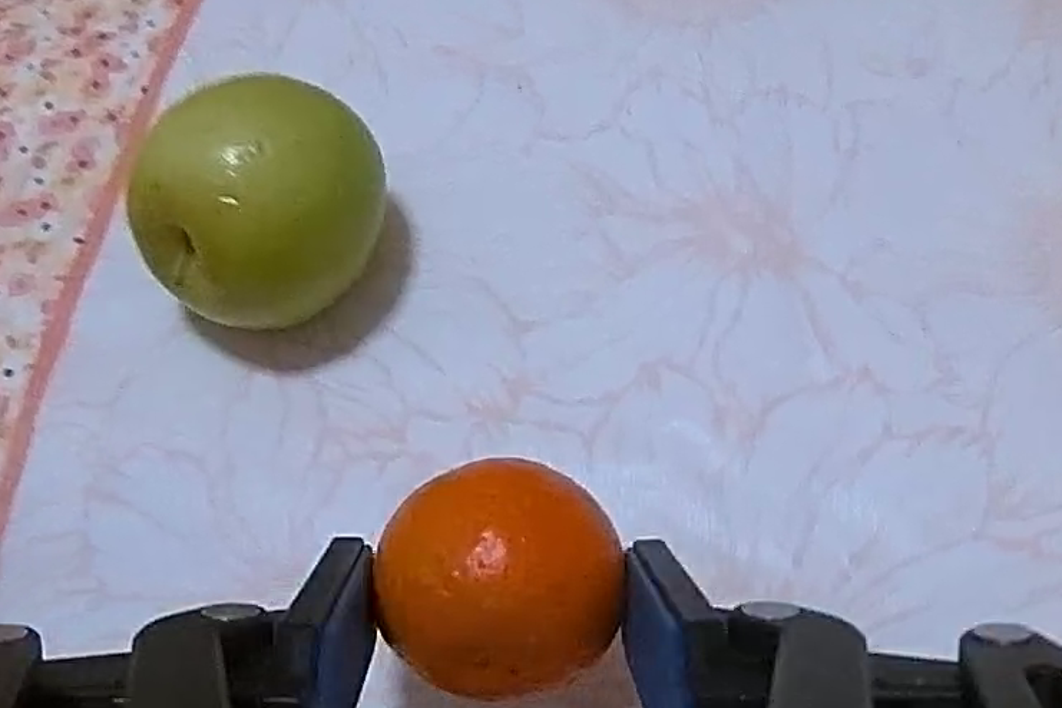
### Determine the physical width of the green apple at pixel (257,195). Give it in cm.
About 5.3cm.

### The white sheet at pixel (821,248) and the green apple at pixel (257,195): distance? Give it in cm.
About 12.3cm.

